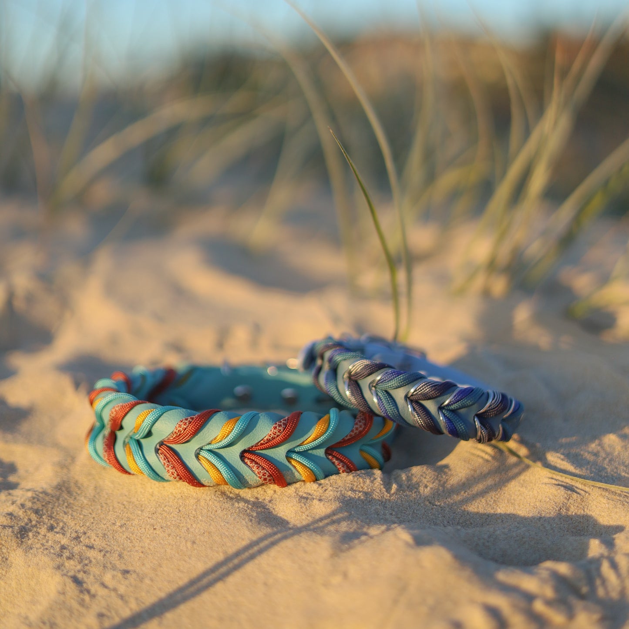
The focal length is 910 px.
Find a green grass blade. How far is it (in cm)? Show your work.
Position in the image: (380, 238)
Edge pixels: (331, 131), (395, 338)
Apparent size = √((395 − 331)² + (338 − 131)²) = 217 px
Real size ≈ 10.5 cm
Depth = focal length × real size / apparent size = 910 × 10.5 / 217 = 44.0 cm
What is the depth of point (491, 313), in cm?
55.3
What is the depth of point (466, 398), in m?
0.37
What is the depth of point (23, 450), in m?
0.43
